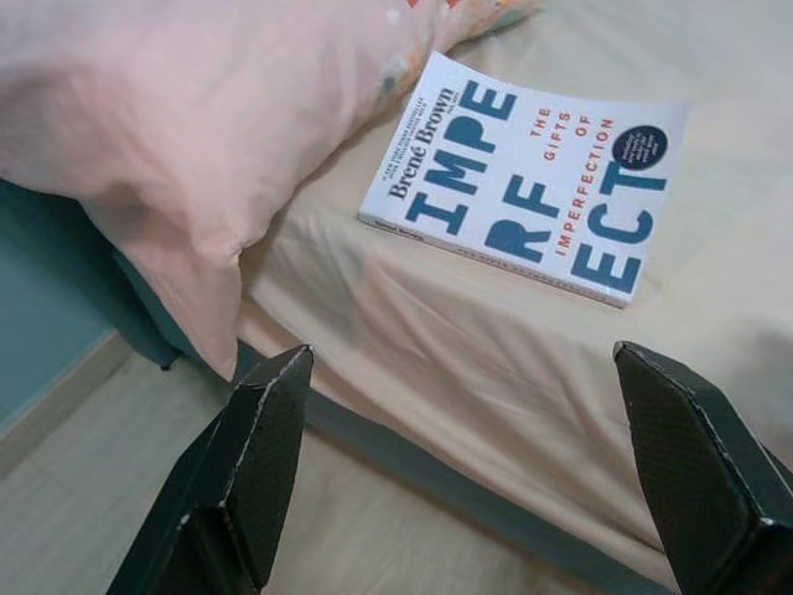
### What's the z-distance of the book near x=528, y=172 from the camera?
The distance between the lens and the book near x=528, y=172 is 356 mm.

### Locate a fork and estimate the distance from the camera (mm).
The camera can't see the fork from here.

